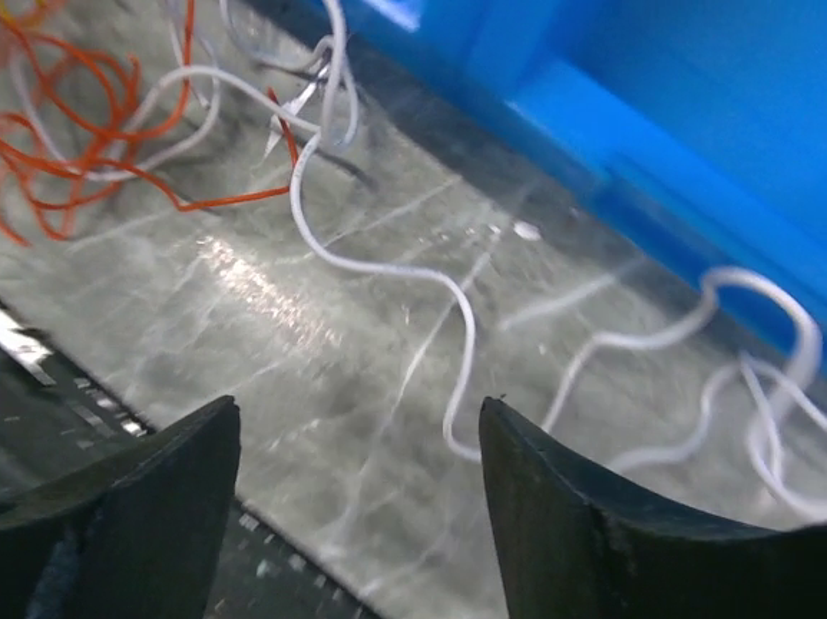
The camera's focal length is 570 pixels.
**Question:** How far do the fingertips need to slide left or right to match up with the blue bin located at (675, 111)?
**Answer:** right: 94 mm

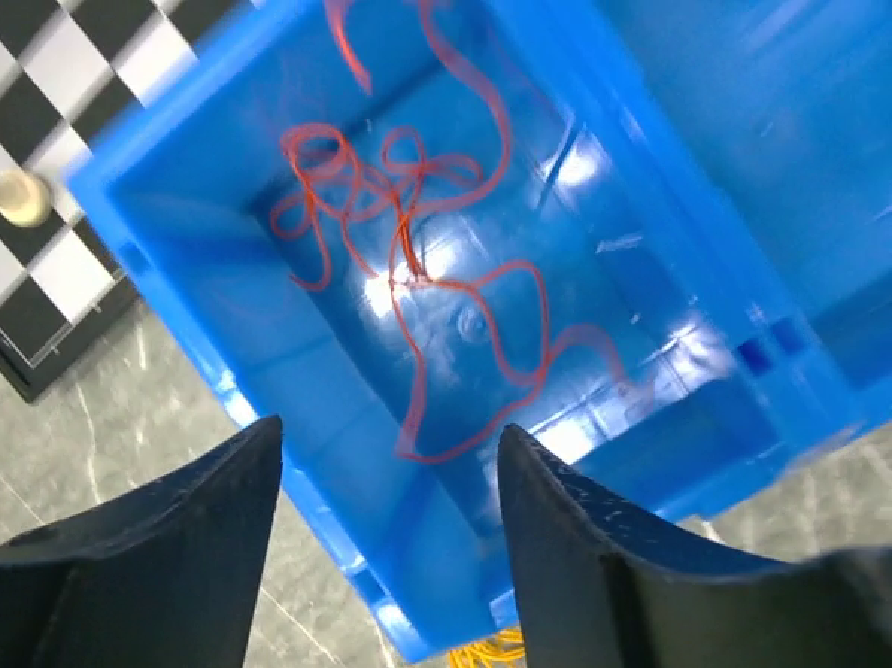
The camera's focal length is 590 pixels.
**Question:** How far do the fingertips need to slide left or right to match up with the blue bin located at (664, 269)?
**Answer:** right: 79 mm

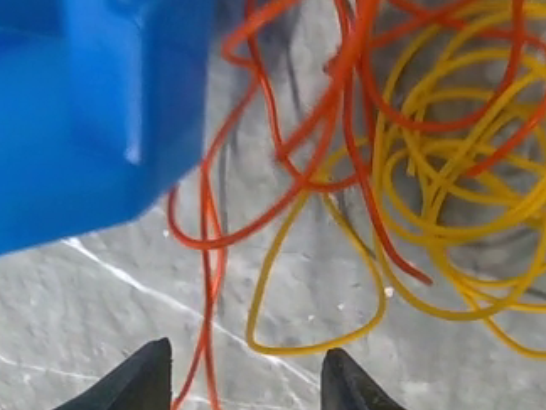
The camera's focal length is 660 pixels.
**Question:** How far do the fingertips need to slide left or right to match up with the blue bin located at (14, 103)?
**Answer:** left: 45 mm

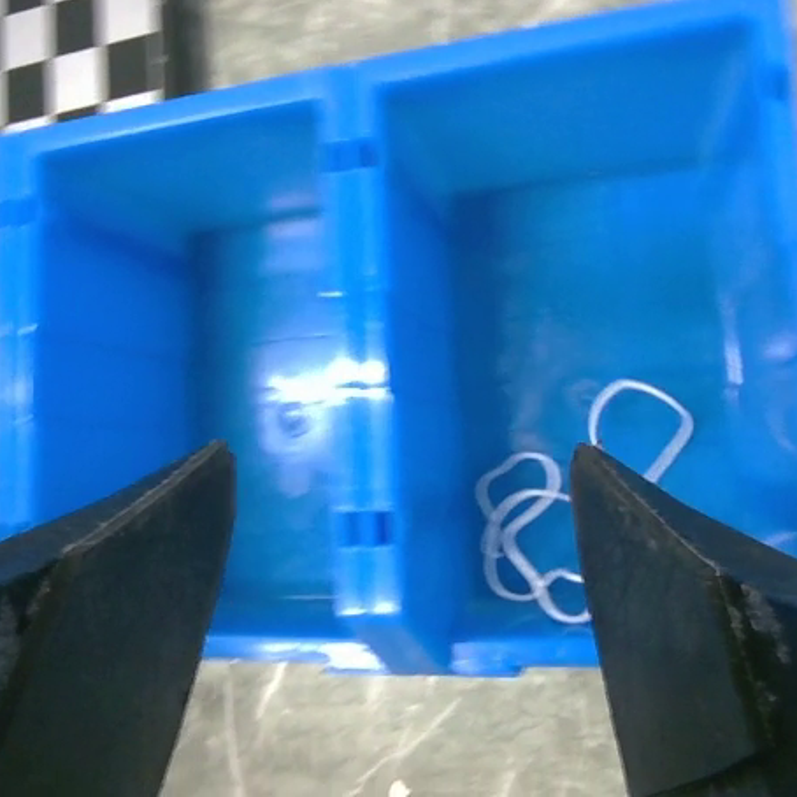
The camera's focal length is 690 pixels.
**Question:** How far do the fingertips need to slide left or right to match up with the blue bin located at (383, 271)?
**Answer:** left: 11 mm

